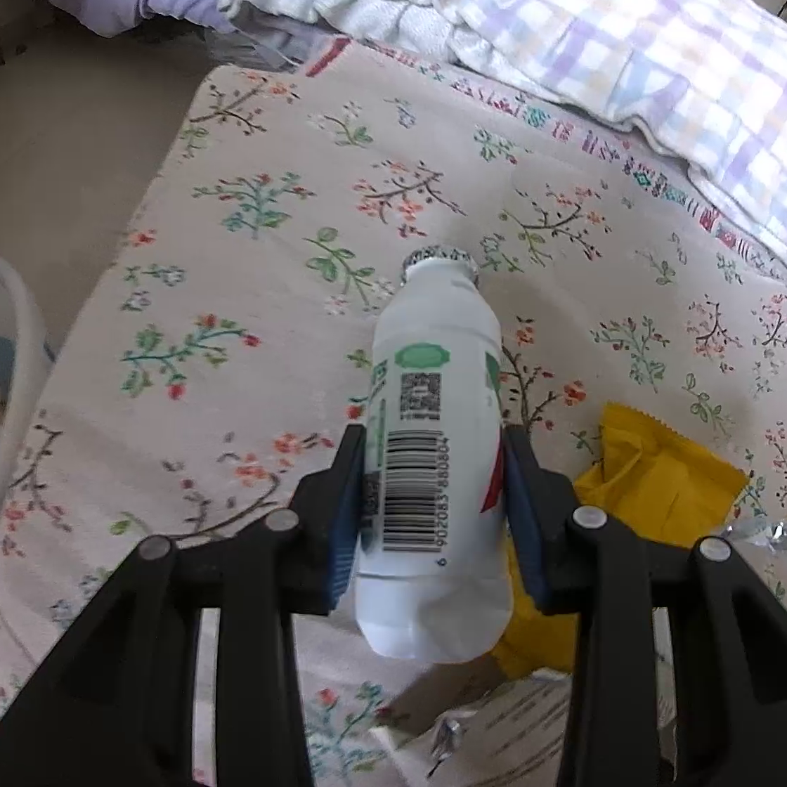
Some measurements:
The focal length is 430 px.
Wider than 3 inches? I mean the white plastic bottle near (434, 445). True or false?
false

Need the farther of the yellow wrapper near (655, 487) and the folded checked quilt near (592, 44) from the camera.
the folded checked quilt

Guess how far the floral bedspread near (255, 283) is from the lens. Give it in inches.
about 6.4 inches

